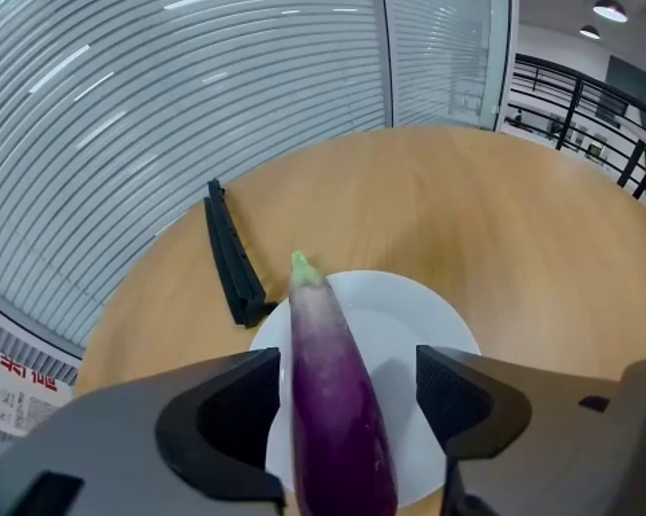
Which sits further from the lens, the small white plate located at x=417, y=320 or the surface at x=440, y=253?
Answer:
surface at x=440, y=253
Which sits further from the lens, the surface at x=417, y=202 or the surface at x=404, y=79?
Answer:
surface at x=404, y=79
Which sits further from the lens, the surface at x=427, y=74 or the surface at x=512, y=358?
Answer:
surface at x=427, y=74
